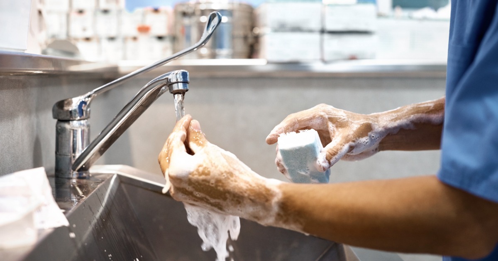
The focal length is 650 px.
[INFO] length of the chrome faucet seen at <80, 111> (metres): 0.282
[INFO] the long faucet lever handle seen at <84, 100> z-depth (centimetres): 85.8
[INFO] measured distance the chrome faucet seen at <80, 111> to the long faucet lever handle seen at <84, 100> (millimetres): 15
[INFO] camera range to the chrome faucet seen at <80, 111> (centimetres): 85.8
